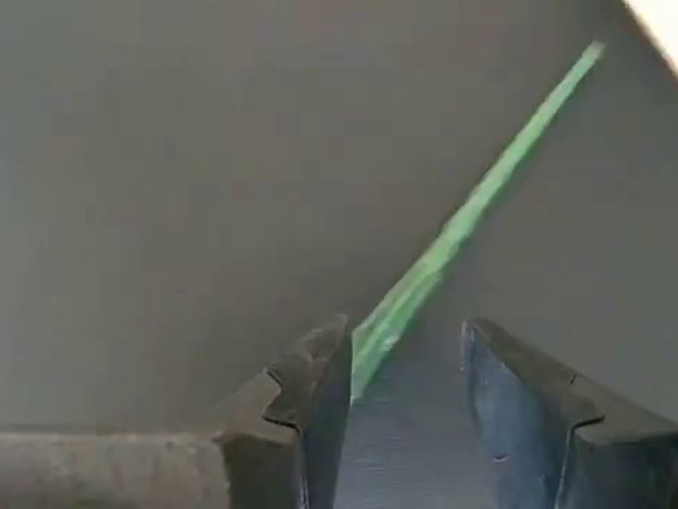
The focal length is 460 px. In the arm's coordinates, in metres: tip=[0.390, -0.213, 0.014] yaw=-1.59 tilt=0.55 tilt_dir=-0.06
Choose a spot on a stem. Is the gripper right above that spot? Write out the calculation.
Stem: pixel (382, 318)
Going straight down, the gripper lands at: (404, 340)
Gap right in the image ≈ -0.006 m
Gap up in the image ≈ 0.006 m
Image right, in the arm's axes = (cos(yaw), sin(yaw)) = (cos(-1.59), sin(-1.59)) = (-0.019, -1.000)
Image up, in the arm's axes = (-sin(yaw), cos(yaw)) = (1.000, -0.019)
Move = gap right × image right + gap up × image up = -0.006 × (-0.019, -1.000) + 0.006 × (1.000, -0.019) = (0.006, 0.006) m
Goal = tip + move = (0.390, -0.213) + (0.006, 0.006) = (0.396, -0.207) m
Distance to move = √(0.006² + 0.006²) = 0.008 m
Lined up (within 0.02 m)? 0.008 < 0.02, so yes
